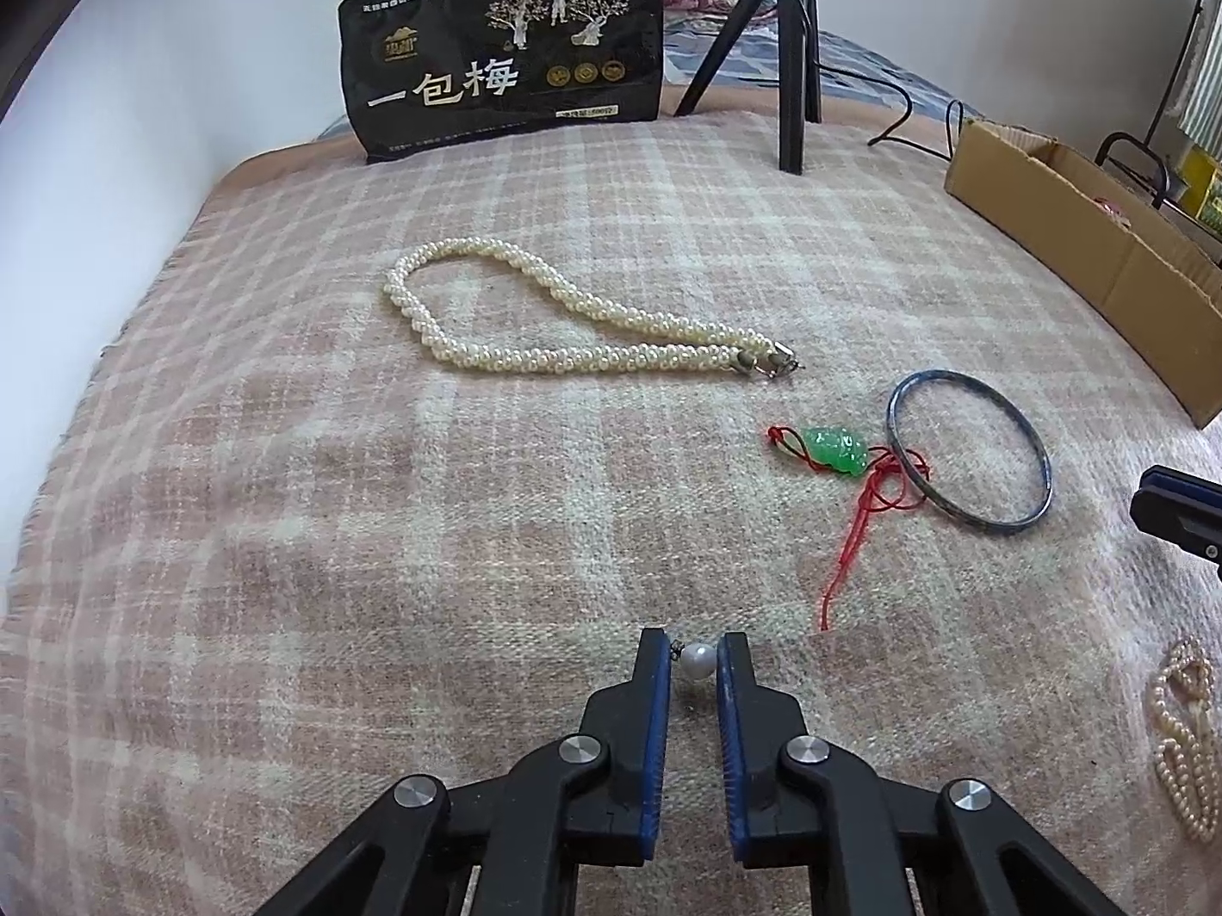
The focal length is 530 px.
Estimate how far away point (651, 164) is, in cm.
26.9
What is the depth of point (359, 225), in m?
0.225
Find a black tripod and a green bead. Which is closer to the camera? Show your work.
Black tripod: at (795, 107), depth ≈ 26.9 cm
Green bead: at (833, 448), depth ≈ 16.2 cm
Depths: 16.2 < 26.9
Closer: green bead
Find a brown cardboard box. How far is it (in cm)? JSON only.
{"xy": [1039, 212], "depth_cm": 24.3}
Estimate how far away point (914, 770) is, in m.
0.115
